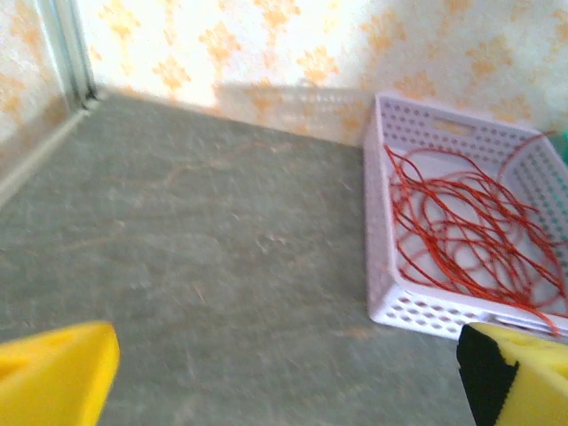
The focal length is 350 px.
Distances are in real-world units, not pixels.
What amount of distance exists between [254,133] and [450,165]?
30.5cm

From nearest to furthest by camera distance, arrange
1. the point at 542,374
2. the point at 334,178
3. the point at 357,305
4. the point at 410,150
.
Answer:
the point at 542,374, the point at 357,305, the point at 334,178, the point at 410,150

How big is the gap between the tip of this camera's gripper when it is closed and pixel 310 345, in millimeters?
235

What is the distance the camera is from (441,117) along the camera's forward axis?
0.507 m

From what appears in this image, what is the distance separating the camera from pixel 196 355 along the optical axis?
0.290 meters

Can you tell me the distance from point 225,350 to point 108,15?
1.551 feet

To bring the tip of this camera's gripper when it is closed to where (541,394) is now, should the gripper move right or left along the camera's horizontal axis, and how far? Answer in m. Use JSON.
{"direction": "right", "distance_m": 0.047}

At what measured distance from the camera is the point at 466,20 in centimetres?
42.8

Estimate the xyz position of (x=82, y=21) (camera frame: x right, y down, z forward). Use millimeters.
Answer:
(-279, -272, 489)

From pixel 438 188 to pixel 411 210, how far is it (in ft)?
0.336

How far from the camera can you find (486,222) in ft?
1.522

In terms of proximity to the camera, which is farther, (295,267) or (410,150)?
(410,150)

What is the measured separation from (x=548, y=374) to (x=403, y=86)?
1.629ft

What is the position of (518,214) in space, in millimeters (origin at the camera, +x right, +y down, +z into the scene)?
(338, 1, 489)

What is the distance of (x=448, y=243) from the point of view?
16.70 inches

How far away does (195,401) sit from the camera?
266 mm

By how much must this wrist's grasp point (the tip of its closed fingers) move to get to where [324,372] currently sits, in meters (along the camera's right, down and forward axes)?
(0.037, 0.101, 0.204)

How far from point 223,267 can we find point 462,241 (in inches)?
11.57

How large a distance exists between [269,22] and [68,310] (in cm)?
41.0

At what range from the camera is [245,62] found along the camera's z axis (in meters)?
0.501

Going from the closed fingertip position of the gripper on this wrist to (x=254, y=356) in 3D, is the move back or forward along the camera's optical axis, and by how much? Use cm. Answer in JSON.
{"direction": "forward", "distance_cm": 20.4}

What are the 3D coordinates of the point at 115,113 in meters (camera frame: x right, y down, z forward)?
(-0.235, -0.144, 0.497)

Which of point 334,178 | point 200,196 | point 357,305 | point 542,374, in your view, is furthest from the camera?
point 334,178

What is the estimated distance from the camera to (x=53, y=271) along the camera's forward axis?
1.044ft

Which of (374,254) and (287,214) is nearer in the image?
(374,254)

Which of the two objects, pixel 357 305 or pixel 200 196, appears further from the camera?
pixel 200 196

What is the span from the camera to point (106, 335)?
0.300ft
